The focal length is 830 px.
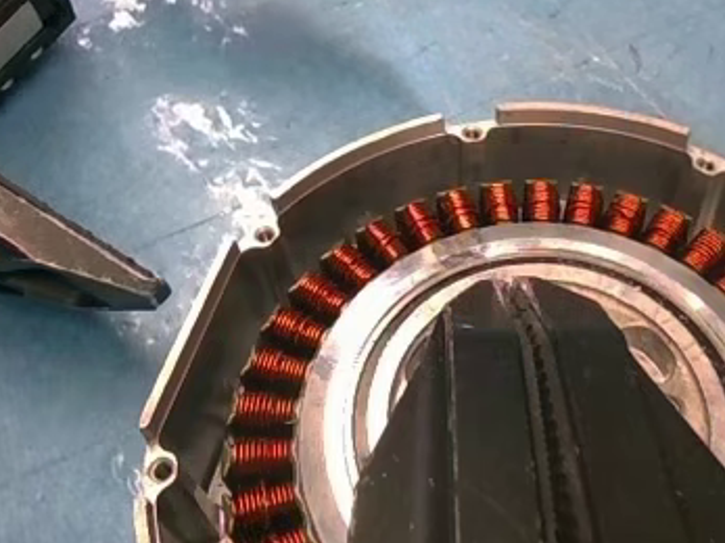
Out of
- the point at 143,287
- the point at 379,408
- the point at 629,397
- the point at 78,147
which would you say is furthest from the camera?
the point at 78,147

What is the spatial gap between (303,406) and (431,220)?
0.034 meters

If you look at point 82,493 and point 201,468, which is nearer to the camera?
point 201,468

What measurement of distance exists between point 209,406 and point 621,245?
0.059m

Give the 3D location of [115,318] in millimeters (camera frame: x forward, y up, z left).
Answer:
(148, -8, 43)

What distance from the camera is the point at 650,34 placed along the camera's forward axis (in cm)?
17.3

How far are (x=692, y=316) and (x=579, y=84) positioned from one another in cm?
7.6

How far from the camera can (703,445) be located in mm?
68

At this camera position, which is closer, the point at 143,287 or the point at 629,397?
the point at 629,397

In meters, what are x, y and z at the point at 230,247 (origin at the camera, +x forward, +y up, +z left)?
(0.112, 0.003, 0.017)

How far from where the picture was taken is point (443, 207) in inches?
4.81

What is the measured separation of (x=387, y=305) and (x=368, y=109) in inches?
2.79

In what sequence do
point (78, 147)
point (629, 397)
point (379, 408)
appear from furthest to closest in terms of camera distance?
point (78, 147), point (379, 408), point (629, 397)

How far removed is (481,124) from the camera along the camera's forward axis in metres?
0.125

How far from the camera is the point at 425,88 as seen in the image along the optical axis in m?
0.173

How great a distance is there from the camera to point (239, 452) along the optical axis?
104 millimetres

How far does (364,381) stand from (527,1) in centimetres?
11.4

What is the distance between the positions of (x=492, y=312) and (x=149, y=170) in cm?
9.8

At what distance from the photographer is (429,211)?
123 mm

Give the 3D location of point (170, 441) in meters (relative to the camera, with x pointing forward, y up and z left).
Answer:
(0.102, -0.020, 0.023)

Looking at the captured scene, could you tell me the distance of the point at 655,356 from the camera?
0.104 meters

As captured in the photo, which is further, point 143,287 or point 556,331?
point 143,287

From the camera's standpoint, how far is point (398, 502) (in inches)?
2.69
